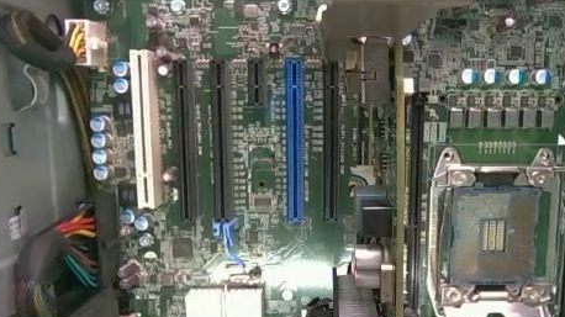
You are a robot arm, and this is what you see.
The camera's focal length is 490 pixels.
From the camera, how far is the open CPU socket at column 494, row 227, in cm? approximately 28.4 cm
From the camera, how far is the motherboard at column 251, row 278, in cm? approximately 28.5 cm
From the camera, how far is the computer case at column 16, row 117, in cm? approximately 22.1 cm
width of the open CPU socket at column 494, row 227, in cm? approximately 7.6 cm
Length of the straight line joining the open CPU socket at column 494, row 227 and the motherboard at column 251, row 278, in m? approximately 0.146 m
